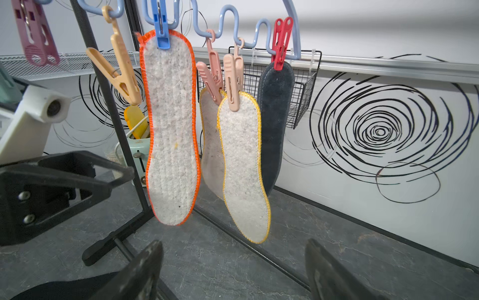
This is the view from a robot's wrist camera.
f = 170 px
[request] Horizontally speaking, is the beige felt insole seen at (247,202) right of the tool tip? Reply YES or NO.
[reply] YES
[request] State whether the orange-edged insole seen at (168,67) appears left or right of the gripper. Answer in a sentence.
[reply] The side of the gripper that the orange-edged insole seen at (168,67) is on is the left.
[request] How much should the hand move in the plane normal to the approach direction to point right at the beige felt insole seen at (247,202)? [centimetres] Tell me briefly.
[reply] Move the gripper 1.7 cm right and 8.9 cm down.
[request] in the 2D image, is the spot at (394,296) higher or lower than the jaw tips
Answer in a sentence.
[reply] The spot at (394,296) is lower in the 2D image.
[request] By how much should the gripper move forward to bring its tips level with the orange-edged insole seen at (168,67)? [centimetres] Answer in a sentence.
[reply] The remaining forward travel before the fingers are even with the orange-edged insole seen at (168,67) is 14.0 cm.
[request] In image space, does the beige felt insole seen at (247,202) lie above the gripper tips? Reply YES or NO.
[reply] YES.
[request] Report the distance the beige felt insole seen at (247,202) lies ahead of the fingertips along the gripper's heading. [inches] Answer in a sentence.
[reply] The forward distance from the fingertips along the tool axis to the beige felt insole seen at (247,202) is 5.0 in.
